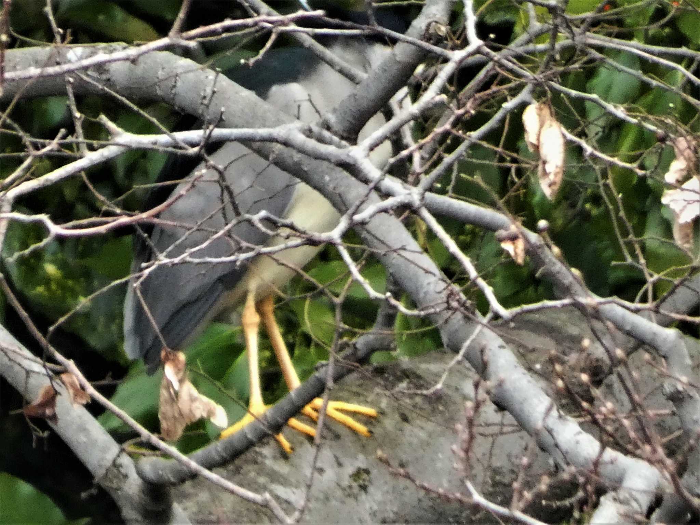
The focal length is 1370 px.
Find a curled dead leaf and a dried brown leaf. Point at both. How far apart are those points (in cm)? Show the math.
Curled dead leaf: pixel (545, 146), depth ≈ 107.8 cm
Dried brown leaf: pixel (183, 400), depth ≈ 109.8 cm
Difference across the image ≈ 35.1 cm
Depth difference = 109.8 − 107.8 = 2.0 cm
Distance = √(difference across the image² + depth difference²) = √(35.1² + 2.0²) = 35.2 cm
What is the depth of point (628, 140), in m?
1.460
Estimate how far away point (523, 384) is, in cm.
107.3
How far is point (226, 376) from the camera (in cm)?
162.3
